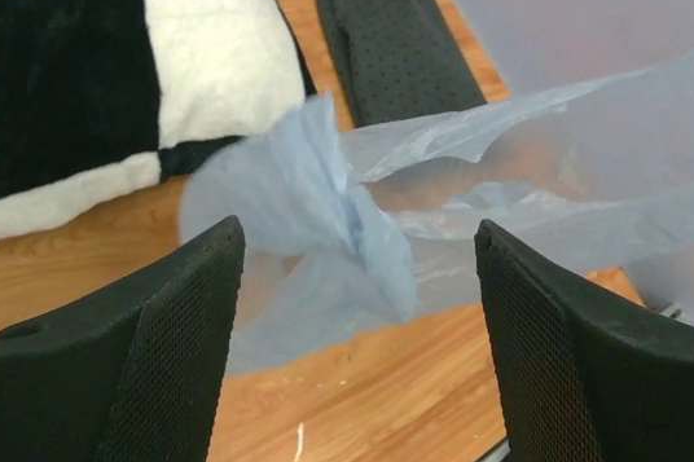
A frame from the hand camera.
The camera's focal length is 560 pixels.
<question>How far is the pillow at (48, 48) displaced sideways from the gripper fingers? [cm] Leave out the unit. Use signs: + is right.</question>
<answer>-23.0</answer>
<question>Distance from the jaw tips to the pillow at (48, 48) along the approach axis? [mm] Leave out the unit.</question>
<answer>235</answer>
